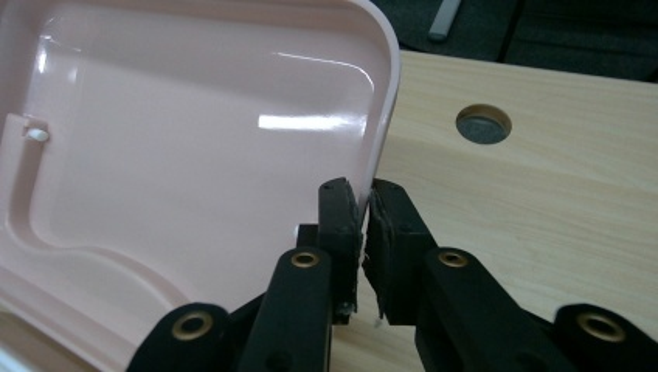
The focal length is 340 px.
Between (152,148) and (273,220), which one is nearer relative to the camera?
(273,220)

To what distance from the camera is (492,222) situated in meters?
0.267

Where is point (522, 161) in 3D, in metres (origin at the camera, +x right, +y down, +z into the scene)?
(0.167, -0.020, 0.290)

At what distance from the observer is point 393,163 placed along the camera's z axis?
309mm

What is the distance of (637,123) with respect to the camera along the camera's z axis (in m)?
0.291

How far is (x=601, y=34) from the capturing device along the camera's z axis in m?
1.126

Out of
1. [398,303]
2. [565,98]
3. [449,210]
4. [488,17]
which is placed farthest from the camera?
[488,17]

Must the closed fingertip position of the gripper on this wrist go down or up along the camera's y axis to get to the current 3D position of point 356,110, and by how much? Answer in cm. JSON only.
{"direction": "up", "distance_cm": 3.9}

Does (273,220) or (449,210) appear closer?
(273,220)

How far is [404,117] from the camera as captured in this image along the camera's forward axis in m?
0.334

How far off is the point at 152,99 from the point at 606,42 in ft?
4.706

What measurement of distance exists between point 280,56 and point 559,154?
0.257 meters

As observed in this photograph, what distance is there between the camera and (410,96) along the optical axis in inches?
13.60

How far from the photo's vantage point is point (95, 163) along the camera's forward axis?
0.210 metres

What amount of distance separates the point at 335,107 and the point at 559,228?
0.703ft

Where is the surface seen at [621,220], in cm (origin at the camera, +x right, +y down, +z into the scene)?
(22.1, 2.7, 25.3)

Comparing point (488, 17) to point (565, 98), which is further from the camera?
point (488, 17)

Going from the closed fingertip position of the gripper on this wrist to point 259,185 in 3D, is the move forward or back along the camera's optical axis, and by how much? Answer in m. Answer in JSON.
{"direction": "forward", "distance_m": 0.060}

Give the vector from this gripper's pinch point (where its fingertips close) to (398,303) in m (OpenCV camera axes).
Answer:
(0.007, 0.021, -0.035)

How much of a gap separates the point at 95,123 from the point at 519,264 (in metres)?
0.305

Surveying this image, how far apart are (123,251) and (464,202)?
0.822 feet

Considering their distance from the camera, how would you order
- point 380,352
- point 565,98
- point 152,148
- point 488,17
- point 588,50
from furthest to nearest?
1. point 488,17
2. point 588,50
3. point 565,98
4. point 380,352
5. point 152,148

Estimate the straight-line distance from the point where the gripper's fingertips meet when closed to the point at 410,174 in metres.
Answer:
0.199

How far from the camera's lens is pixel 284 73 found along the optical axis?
16.4 centimetres

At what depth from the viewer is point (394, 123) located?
331 mm

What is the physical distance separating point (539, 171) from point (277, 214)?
0.235 m

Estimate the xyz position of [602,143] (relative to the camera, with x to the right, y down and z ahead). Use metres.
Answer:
(0.235, -0.036, 0.287)
